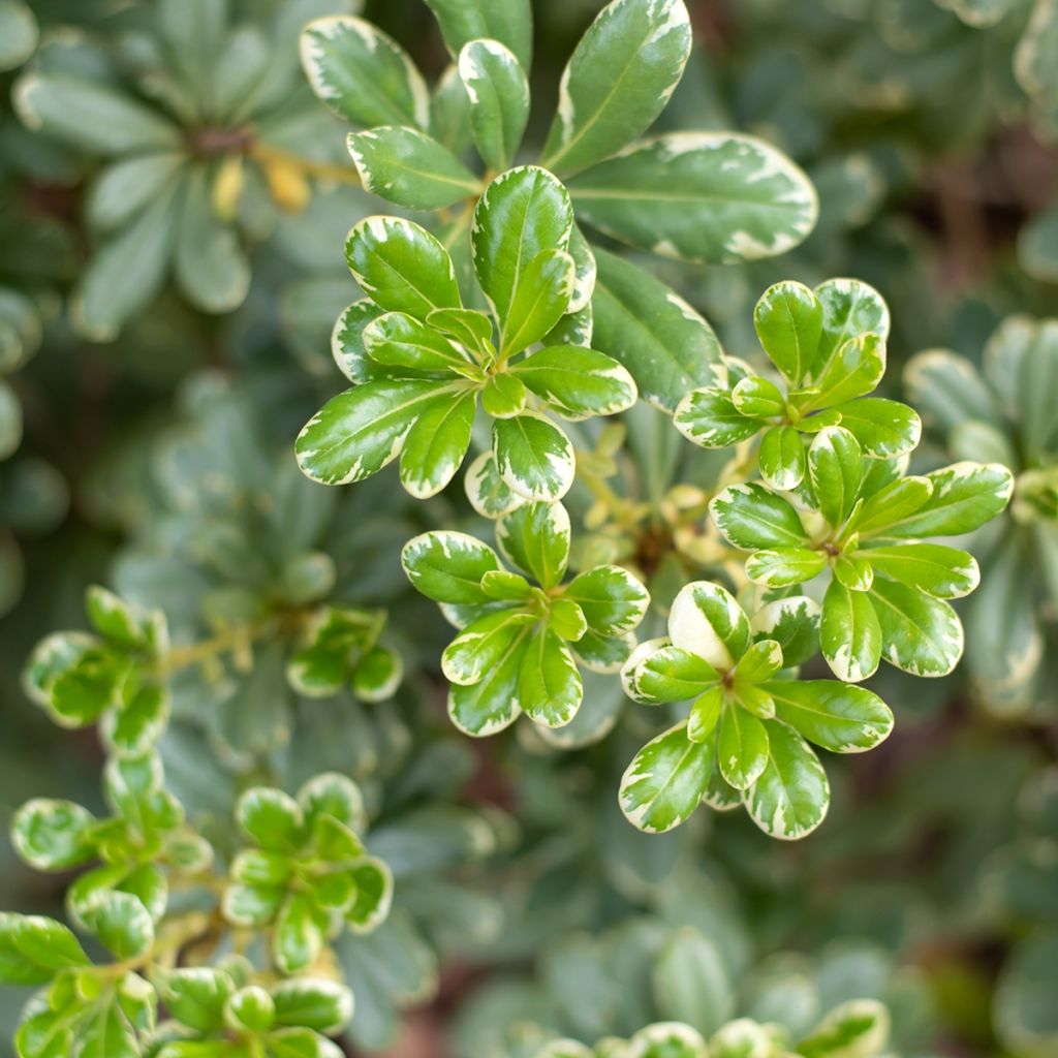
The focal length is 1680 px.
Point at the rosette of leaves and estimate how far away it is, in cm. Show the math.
Location: (464, 350)
Opposite edges: (343, 484), (568, 198)
Apparent size = √((568 - 343)² + (484 - 198)²) = 364 px
Physical size ≈ 7.6 cm
Depth = focal length · physical size / apparent size = 1680 · 7.6 / 364 = 35.1 cm
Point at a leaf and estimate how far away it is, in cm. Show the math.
Location: (699, 198)
Opposite edges: (570, 189), (818, 207)
Apparent size = √((818 - 570)² + (207 - 189)²) = 249 px
Physical size ≈ 6.0 cm
Depth = focal length · physical size / apparent size = 1680 · 6.0 / 249 = 40.5 cm
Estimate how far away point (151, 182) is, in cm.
50.5
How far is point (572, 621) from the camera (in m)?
0.361
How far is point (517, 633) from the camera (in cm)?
37.5
